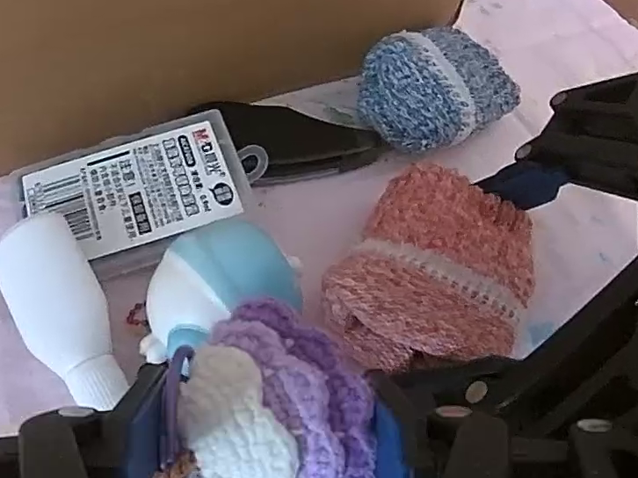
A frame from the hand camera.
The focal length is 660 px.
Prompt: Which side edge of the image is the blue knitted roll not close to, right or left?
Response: left

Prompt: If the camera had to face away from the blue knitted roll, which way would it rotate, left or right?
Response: left

